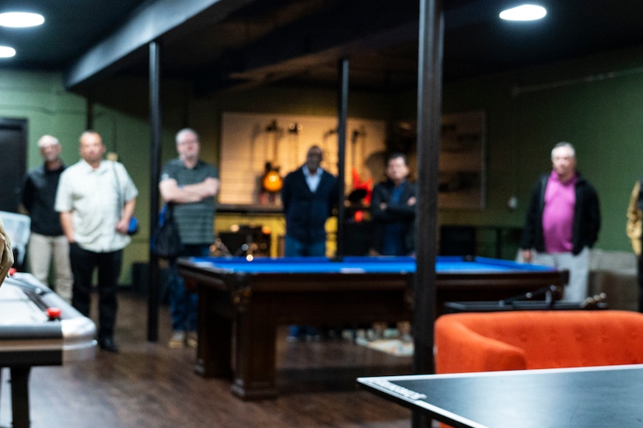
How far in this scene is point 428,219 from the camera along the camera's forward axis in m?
4.26

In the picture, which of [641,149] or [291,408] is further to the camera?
[641,149]

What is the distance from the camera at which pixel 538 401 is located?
222cm

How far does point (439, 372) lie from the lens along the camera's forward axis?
169 inches

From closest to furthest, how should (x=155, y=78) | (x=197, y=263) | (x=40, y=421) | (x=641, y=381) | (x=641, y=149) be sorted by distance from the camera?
1. (x=641, y=381)
2. (x=40, y=421)
3. (x=197, y=263)
4. (x=155, y=78)
5. (x=641, y=149)

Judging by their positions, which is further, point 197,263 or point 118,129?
point 118,129

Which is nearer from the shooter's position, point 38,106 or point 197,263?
point 197,263

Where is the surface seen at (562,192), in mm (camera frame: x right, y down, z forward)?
(1862, -169, 7871)

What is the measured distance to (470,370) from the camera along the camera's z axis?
3.72 m

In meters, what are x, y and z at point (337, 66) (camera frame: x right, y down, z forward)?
(0.17, -1.66, 11.36)

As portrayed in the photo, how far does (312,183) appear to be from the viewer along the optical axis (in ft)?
27.2

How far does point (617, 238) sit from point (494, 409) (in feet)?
28.0

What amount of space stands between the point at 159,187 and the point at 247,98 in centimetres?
571

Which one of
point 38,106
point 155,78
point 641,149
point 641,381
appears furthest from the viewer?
point 38,106

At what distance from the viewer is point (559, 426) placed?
1986mm

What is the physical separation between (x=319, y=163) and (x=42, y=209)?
226cm

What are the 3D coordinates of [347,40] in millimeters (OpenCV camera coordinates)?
(195, -1338, 7809)

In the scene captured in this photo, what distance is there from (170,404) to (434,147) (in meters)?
2.33

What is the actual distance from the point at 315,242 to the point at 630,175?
3.68 meters

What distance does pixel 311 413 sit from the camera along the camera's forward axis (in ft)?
18.1

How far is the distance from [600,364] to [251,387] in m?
2.19

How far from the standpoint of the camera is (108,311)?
747 centimetres

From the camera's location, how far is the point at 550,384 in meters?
2.43
